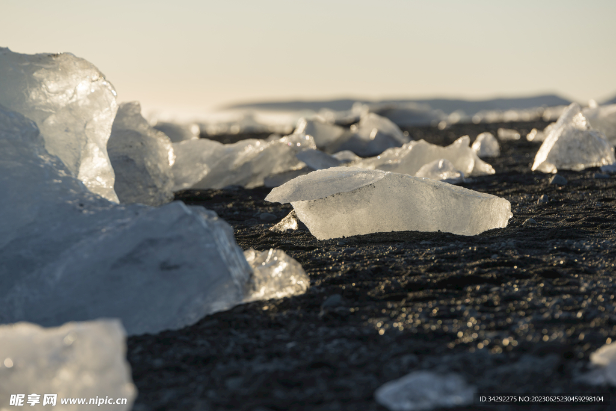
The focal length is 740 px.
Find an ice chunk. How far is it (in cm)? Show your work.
Position in the image: (387, 204)
Endpoints: (267, 197), (511, 215)
Apparent span = √((511 - 267)² + (215 - 197)²) = 245 px
Physical span ≈ 40.0 cm
Depth = focal length × physical span / apparent span = 740 × 40.0 / 245 = 120.8 cm
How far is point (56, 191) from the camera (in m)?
0.993
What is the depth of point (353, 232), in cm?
124.4
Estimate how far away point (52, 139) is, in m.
1.140
